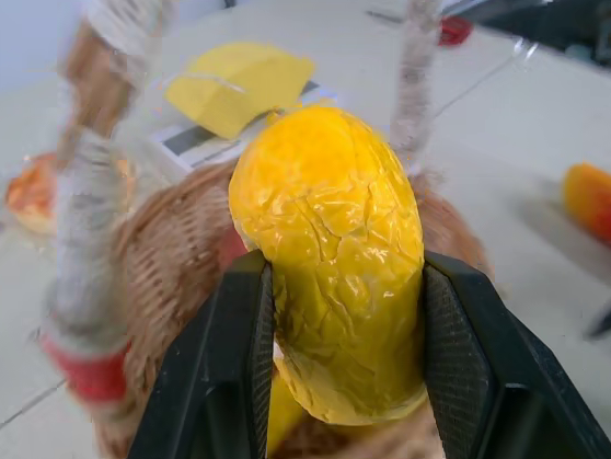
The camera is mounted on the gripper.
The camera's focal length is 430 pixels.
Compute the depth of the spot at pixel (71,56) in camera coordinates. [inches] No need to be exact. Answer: 3
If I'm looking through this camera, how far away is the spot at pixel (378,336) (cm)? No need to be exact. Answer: 9
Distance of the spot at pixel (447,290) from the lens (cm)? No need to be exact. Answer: 8
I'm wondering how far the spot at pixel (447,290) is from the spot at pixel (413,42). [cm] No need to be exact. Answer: 15
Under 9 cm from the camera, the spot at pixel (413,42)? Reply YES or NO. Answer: NO.
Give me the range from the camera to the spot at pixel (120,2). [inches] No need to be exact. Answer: 3
